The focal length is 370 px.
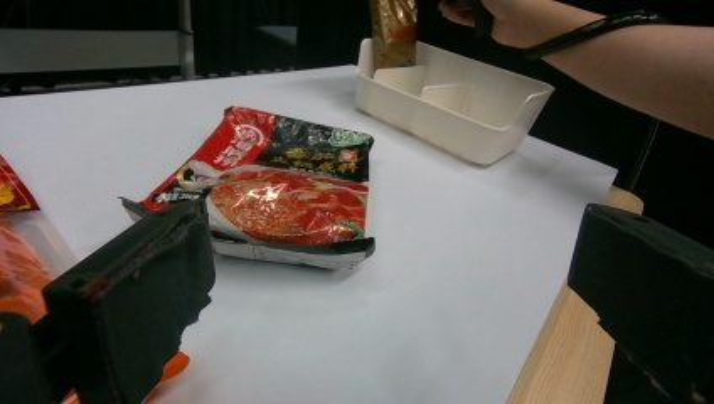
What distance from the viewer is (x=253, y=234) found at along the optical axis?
8.42 inches

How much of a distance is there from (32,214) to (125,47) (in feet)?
5.411

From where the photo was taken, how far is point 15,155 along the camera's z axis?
0.283 meters

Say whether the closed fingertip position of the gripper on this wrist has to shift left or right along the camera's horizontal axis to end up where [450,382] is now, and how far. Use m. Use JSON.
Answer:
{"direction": "right", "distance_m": 0.040}

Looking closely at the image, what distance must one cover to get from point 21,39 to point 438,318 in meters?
1.751

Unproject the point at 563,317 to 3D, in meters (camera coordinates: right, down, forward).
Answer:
(0.142, 0.079, 0.250)

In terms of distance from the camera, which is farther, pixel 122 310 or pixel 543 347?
pixel 543 347

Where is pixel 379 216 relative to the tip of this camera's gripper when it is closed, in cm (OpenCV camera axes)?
(0.9, 0.4, 19.8)

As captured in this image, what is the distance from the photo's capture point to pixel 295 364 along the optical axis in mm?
185

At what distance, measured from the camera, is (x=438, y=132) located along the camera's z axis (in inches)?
17.34

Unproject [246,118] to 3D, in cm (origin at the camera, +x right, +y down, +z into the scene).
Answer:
(-10.8, -8.2, 35.8)

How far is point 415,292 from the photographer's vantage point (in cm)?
24.4

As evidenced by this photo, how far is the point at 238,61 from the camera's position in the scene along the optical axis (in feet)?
8.334

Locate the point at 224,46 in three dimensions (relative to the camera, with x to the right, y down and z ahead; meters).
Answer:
(-0.887, -1.047, 2.436)

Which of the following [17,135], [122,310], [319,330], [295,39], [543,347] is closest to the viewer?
[122,310]

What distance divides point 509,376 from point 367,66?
1.399 ft

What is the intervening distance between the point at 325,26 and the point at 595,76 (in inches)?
48.57

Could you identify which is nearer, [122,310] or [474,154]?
[122,310]

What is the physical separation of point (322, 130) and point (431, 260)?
0.176 meters

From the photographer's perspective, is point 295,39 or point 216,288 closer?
point 216,288

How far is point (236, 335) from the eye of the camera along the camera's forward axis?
19.2 centimetres

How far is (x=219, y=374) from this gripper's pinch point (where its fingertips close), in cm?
12.1

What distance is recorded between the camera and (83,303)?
52 mm

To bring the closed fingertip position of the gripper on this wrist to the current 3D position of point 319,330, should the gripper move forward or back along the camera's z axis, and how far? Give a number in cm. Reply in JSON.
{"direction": "forward", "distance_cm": 9.1}

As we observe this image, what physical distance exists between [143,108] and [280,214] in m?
0.275

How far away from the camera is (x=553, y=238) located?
334 millimetres

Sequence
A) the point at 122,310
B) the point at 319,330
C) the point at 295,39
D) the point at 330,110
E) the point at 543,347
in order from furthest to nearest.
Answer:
the point at 295,39
the point at 330,110
the point at 543,347
the point at 319,330
the point at 122,310
